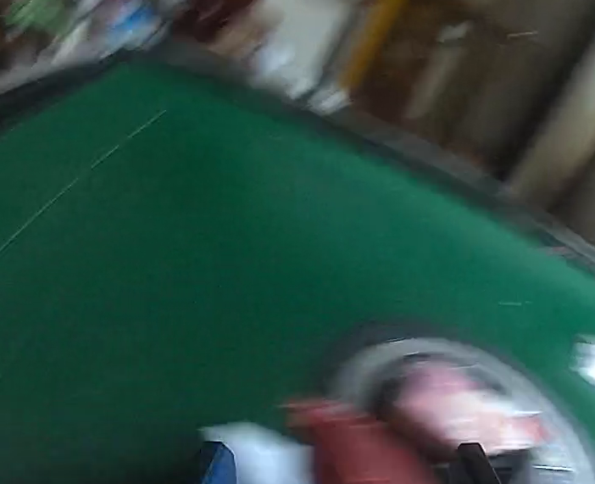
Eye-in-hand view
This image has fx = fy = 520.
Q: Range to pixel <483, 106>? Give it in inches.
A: 90.4
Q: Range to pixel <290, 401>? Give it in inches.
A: 9.8
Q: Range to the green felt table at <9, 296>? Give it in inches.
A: 9.0
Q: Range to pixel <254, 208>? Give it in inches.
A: 15.3
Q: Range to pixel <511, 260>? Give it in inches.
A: 20.4
